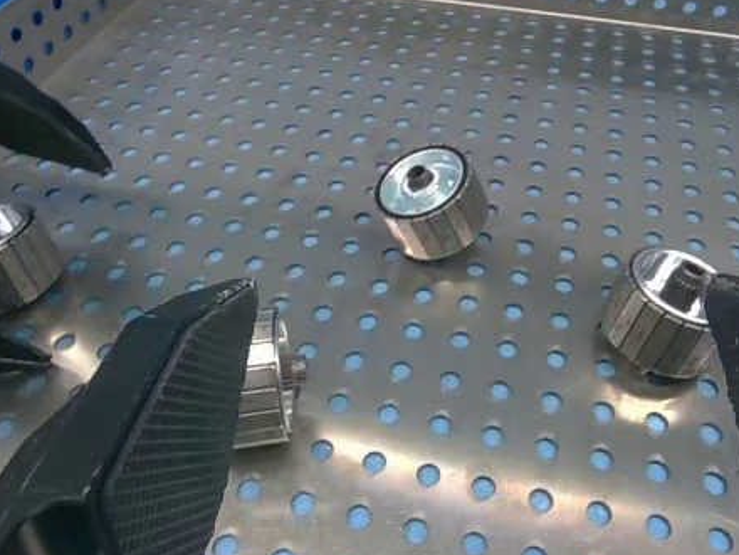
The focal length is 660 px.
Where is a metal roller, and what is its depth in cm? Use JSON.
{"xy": [430, 194], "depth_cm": 22.6}
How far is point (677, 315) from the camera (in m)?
0.188
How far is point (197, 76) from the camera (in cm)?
32.2
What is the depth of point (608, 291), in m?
0.232
